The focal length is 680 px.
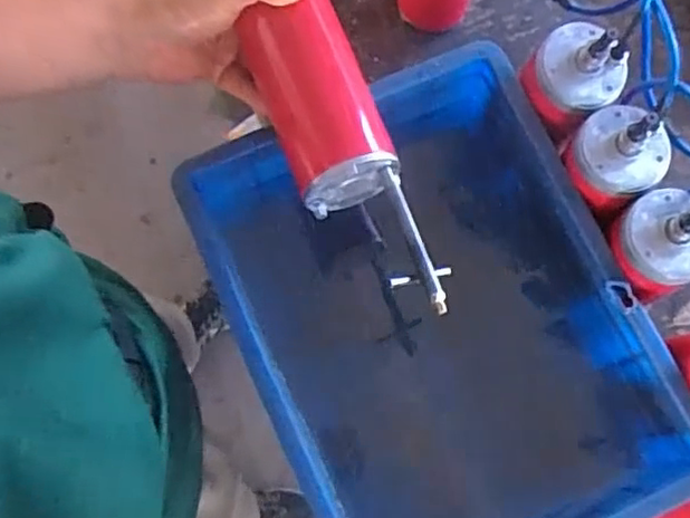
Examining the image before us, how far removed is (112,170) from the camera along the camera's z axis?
1.54 meters

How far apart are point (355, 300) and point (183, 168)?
0.21 meters

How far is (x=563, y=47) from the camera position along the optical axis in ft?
1.78

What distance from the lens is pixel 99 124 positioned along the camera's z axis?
1527 millimetres

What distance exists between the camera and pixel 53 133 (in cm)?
151.2

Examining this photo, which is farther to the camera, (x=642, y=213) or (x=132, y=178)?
(x=132, y=178)

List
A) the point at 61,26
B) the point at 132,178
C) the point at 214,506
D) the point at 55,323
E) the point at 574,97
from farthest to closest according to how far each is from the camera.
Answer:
the point at 132,178 → the point at 214,506 → the point at 574,97 → the point at 61,26 → the point at 55,323

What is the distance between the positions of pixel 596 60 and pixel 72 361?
0.43 meters

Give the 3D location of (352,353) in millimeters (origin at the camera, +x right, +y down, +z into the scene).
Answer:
(8, 95, 675)

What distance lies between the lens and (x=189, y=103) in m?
1.50

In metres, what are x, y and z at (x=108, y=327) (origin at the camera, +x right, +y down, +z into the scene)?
(-0.157, 0.047, 0.464)

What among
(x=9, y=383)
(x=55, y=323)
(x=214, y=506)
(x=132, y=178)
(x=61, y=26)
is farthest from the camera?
(x=132, y=178)

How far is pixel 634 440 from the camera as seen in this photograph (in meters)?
0.57

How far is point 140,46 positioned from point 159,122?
3.478 ft

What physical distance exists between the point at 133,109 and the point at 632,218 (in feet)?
4.08

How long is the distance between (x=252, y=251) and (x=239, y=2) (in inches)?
9.15

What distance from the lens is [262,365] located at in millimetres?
511

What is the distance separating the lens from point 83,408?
384mm

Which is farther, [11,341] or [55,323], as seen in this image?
[55,323]

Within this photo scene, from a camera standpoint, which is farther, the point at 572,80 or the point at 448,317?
the point at 448,317

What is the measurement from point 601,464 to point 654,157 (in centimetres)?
26.7

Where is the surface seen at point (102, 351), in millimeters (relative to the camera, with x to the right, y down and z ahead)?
(-154, 60, 442)

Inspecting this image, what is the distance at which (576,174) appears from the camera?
0.56 metres
